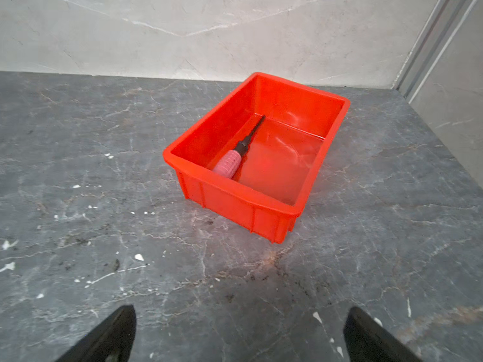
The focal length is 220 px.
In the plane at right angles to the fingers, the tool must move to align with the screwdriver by 1.3 cm left and 0.4 cm up.
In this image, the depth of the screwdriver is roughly 24.1 cm.
